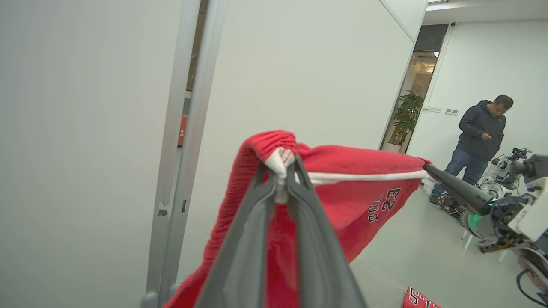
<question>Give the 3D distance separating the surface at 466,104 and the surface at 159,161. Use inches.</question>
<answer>141.4 in.</answer>
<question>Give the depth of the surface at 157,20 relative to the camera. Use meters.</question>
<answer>0.371 m.</answer>
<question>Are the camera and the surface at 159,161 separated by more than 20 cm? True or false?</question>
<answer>True.</answer>
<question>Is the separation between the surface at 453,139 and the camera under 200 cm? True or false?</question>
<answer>False.</answer>
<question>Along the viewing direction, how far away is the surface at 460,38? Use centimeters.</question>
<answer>269.8 cm.</answer>
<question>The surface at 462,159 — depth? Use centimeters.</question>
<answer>236.9 cm.</answer>
